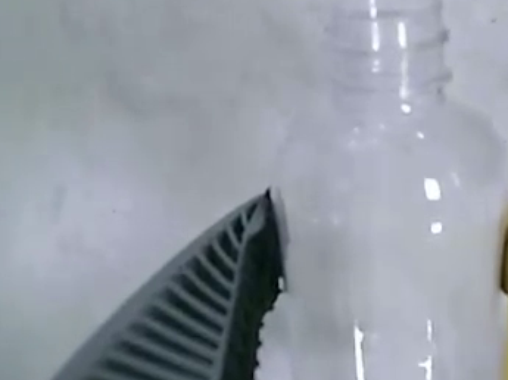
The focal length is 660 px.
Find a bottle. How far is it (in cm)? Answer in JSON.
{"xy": [393, 187], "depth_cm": 11.5}
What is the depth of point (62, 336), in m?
0.187
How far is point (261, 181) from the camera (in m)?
0.181
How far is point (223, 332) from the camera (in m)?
0.094
